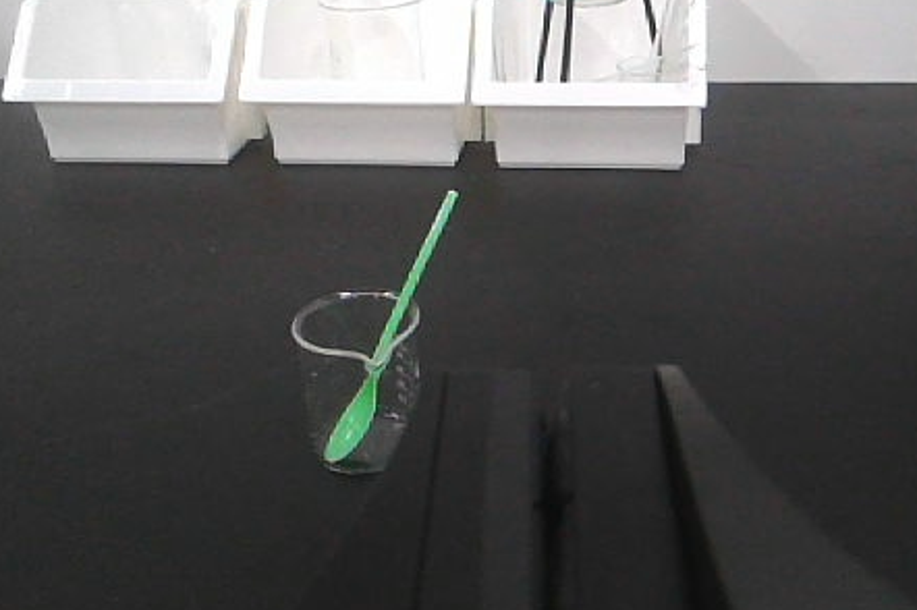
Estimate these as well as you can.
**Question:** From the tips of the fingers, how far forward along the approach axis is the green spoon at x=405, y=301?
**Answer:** 0.264m.

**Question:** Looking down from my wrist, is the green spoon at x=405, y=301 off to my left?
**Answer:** Yes.

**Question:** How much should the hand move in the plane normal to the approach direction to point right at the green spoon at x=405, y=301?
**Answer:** Left: 0.055m / down: 0.125m.

